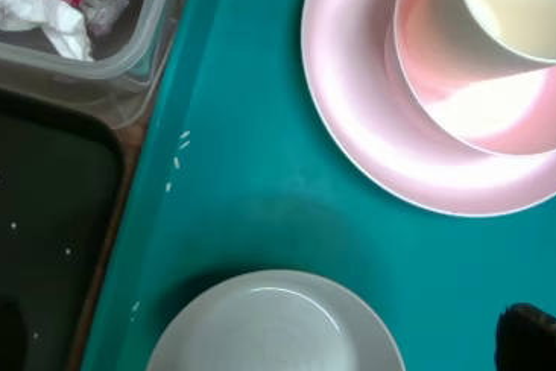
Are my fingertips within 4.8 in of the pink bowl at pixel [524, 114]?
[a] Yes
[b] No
[b]
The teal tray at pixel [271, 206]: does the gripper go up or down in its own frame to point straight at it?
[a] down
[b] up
[a]
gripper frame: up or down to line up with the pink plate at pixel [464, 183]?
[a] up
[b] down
[b]
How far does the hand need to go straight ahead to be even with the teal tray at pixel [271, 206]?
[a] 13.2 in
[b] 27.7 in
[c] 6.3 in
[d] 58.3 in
[c]
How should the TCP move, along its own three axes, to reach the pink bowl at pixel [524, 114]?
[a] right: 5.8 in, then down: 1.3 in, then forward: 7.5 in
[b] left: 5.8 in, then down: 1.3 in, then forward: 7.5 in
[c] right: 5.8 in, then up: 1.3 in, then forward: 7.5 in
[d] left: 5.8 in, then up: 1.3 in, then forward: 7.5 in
[a]
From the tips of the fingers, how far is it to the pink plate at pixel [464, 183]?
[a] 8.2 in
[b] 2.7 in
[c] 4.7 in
[a]
